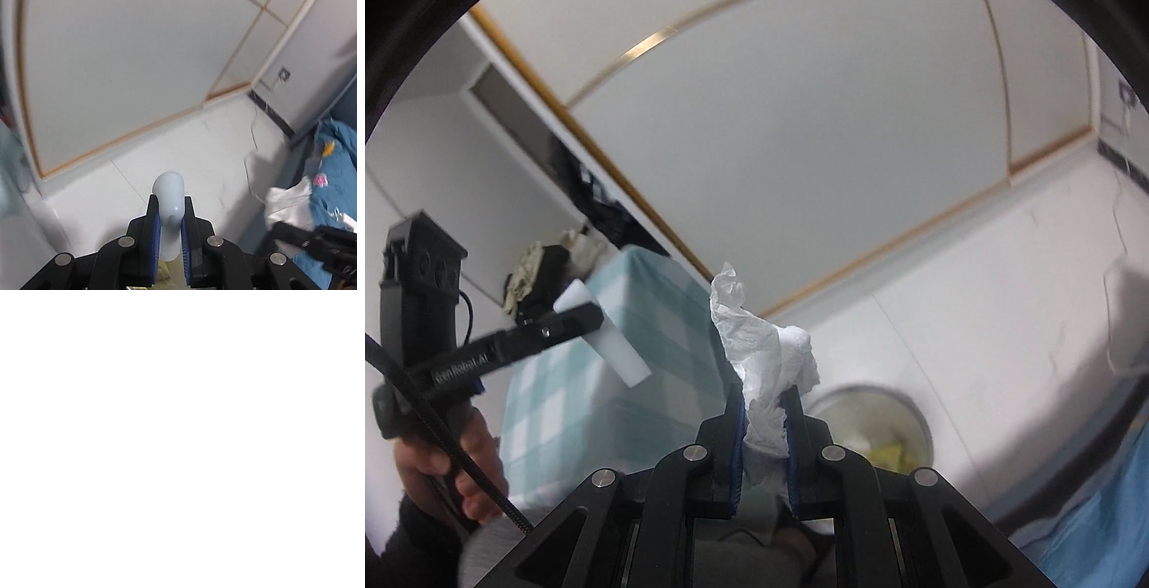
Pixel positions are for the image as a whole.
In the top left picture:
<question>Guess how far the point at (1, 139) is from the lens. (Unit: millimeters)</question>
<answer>That's 302 millimeters.</answer>
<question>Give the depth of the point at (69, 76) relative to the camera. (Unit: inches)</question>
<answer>Roughly 12.8 inches.</answer>
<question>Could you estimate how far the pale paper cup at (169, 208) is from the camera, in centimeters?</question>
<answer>I'd estimate 10.3 centimeters.</answer>
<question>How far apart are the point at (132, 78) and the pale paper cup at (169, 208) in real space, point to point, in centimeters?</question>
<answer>It comes to 43.6 centimeters.</answer>
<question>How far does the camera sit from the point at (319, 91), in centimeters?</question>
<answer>The depth is 122.6 centimeters.</answer>
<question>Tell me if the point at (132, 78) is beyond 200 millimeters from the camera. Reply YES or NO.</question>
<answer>YES</answer>
